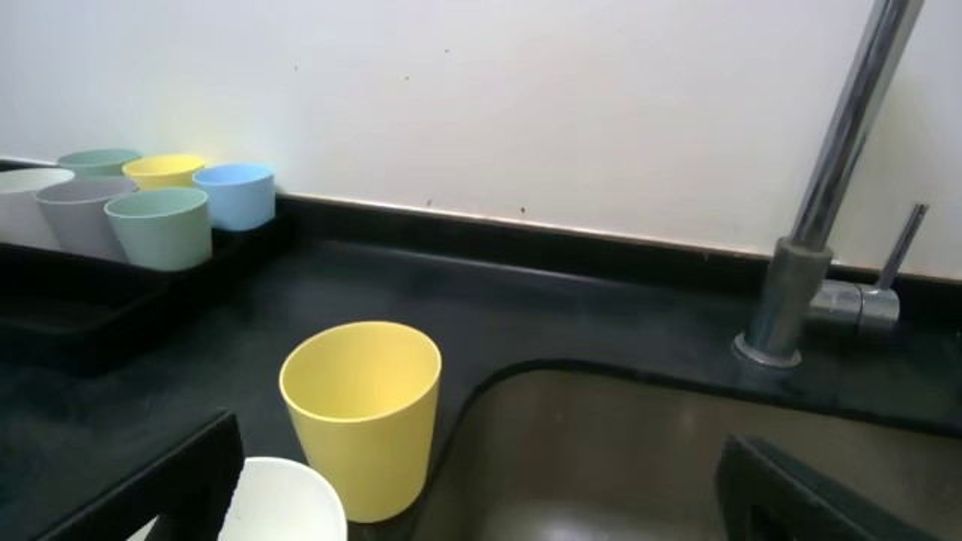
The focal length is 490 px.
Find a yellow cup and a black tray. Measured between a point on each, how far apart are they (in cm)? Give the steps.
Yellow cup: at (358, 374), depth ≈ 28.2 cm
Black tray: at (87, 308), depth ≈ 42.6 cm
Difference in the image plane ≈ 27.3 cm
Depth difference = 42.6 - 28.2 = 14.4 cm
Distance = √(difference in the image plane² + depth difference²) = √(27.3² + 14.4²) = 30.9 cm
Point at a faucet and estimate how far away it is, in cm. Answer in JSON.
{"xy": [803, 298], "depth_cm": 35.2}
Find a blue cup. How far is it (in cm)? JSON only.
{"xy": [235, 182], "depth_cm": 47.7}
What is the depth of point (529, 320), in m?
0.428
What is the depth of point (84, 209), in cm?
41.2
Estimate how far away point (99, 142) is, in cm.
59.7
